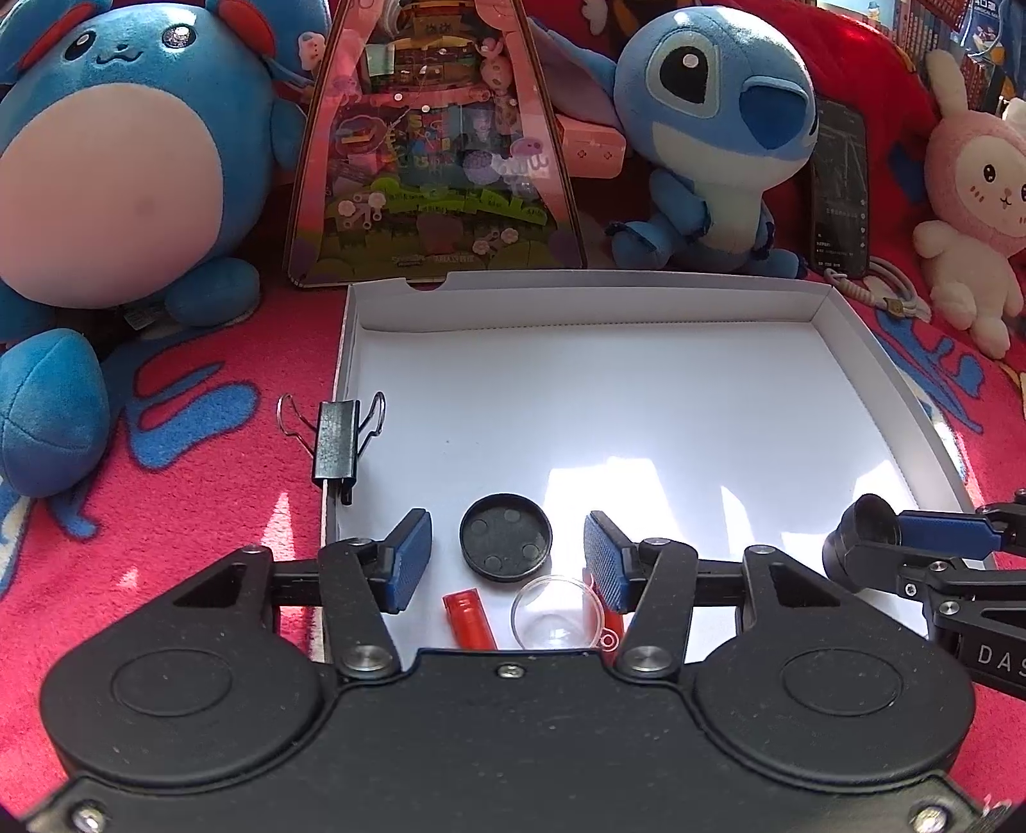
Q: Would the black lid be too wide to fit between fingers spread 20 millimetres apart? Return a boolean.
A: true
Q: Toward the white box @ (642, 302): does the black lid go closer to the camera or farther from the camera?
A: farther
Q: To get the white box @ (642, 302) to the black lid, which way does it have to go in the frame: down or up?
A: down
